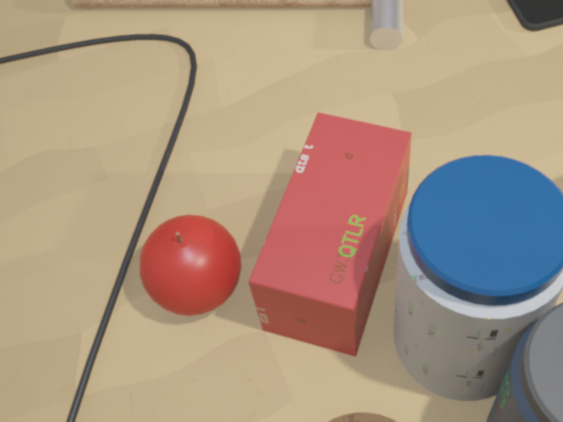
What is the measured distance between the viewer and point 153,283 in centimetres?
49.4

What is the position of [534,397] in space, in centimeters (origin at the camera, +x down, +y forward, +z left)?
(8.3, 34.2, -11.3)

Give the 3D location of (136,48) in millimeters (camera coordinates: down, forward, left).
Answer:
(-140, 673, 124)

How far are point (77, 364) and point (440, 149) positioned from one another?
302 mm

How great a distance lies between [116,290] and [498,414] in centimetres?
27.2

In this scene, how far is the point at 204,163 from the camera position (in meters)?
0.60

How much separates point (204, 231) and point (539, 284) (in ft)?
0.72

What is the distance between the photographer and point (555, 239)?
369 mm

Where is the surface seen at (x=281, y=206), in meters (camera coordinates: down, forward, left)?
(-0.003, 0.485, 0.000)

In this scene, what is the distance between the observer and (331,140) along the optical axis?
509mm

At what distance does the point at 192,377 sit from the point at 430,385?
0.15 meters

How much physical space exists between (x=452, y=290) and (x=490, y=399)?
14.6 cm

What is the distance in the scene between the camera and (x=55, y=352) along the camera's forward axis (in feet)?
1.73

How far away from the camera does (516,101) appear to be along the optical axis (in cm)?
60.3

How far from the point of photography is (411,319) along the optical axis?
425 millimetres

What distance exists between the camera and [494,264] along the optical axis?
1.198 ft

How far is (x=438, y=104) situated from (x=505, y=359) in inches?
9.84

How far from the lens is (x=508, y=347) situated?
407 millimetres
